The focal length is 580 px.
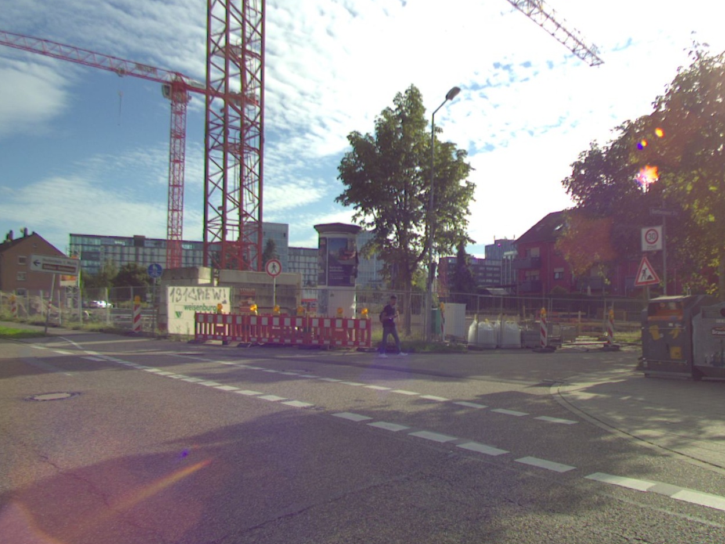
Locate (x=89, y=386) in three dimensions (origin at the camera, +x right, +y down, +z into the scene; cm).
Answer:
(-423, 174, 951)

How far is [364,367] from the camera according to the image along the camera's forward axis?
518 inches

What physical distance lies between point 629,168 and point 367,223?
12.1 m

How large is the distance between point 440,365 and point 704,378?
5797 mm

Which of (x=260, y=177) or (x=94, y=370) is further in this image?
(x=260, y=177)

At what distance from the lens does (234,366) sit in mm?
13045

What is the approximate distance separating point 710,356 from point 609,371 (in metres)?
2.95

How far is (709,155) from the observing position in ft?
42.8

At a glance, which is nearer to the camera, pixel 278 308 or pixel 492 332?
pixel 492 332

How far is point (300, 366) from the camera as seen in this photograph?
13.2 m

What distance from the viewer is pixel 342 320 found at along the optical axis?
19444mm

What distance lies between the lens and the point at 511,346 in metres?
22.0

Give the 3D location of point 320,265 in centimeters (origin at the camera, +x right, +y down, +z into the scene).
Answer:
(-145, -23, 2056)

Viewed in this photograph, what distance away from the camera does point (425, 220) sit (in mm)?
20033

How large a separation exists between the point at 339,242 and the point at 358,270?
133cm

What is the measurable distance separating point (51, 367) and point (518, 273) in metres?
65.7

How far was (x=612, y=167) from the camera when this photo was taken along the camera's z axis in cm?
2721

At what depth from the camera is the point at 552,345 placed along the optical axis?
22175 mm

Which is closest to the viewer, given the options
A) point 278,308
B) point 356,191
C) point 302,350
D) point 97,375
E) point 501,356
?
point 97,375

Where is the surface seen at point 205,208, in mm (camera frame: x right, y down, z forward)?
(-7461, -2974, 28831)

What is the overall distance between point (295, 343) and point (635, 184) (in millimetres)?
15770

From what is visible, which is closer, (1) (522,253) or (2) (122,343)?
(2) (122,343)

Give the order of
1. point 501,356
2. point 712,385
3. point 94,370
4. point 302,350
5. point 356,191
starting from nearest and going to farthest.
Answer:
point 712,385 < point 94,370 < point 501,356 < point 302,350 < point 356,191
